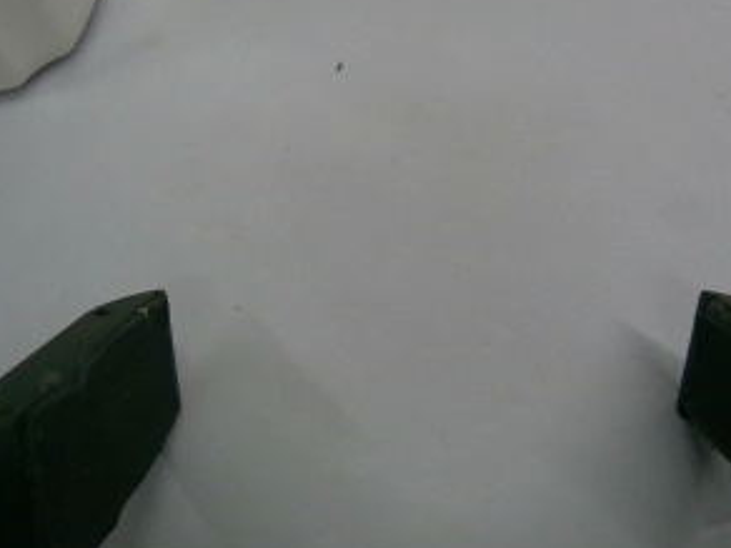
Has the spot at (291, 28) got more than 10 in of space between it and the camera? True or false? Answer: false
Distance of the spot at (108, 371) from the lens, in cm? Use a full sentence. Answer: The spot at (108, 371) has a depth from the camera of 6.9 cm.
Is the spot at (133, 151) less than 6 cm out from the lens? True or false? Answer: false
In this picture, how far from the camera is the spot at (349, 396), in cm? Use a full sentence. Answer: The camera is separated from the spot at (349, 396) by 9.8 cm.
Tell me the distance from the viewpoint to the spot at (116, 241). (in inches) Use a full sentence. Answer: From the lens, the spot at (116, 241) is about 4.5 in away.
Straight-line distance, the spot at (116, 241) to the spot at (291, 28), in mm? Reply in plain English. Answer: Straight-line distance, the spot at (116, 241) to the spot at (291, 28): 72 mm.
